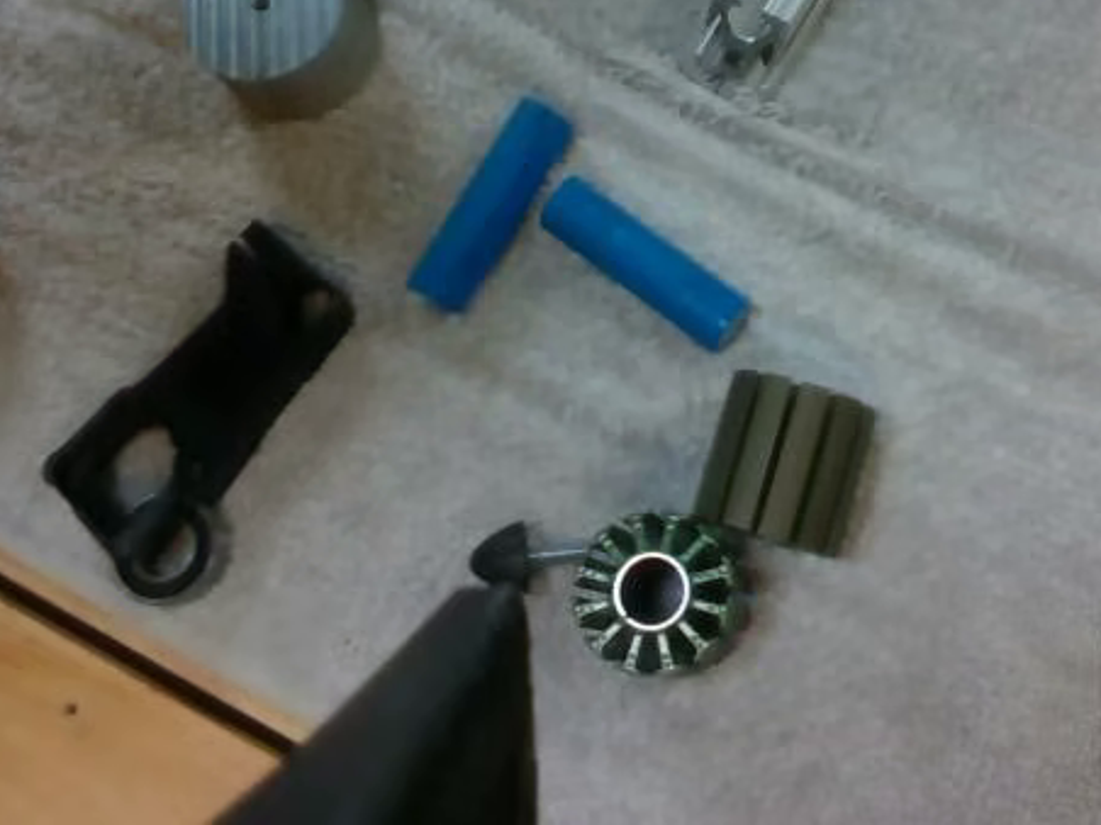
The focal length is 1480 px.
[INFO] width of the blue cylinder at pixel column 580, row 215: 0.7 inches
[INFO] spatial distance the blue cylinder at pixel column 580, row 215 to the black bracket at pixel column 218, row 393: 4.5 inches
[INFO] the metal fixture at pixel column 656, row 595 grasp width: 1.7 inches
[INFO] the blue cylinder at pixel column 580, row 215 length: 2.6 inches
